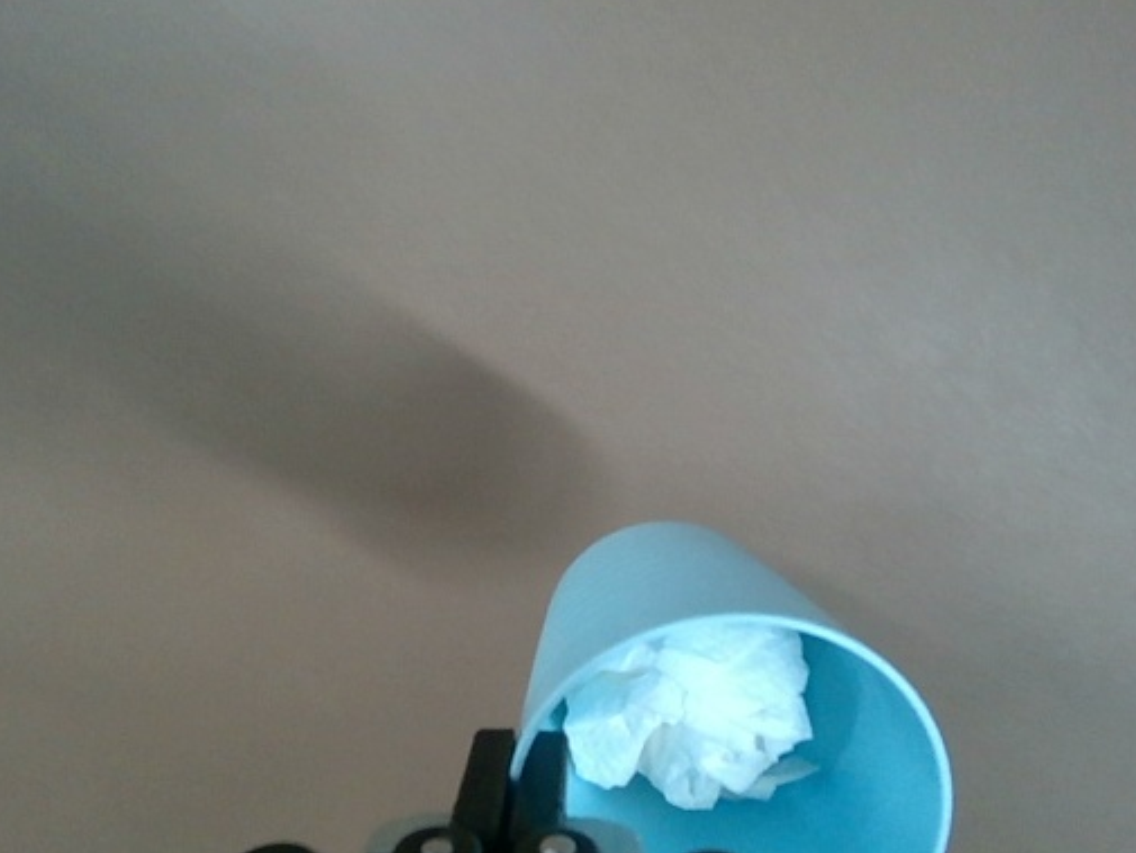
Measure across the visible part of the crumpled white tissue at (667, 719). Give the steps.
Physical size ≈ 5.0 cm
Endpoints: (565, 719), (808, 719)
Size in pixels = 808 − 565 = 243 px
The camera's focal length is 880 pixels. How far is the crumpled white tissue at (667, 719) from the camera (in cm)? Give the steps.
Distance = focal length × physical size / size in pixels = 880 × 5.0 / 243 = 18.1 cm
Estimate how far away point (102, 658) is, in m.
0.33
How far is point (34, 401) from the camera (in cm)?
29.9
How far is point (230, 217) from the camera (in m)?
0.28
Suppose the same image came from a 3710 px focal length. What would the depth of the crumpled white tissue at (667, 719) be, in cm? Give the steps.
Distance = focal length × physical size / size in pixels = 3710 × 5.0 / 243 = 76.3 cm
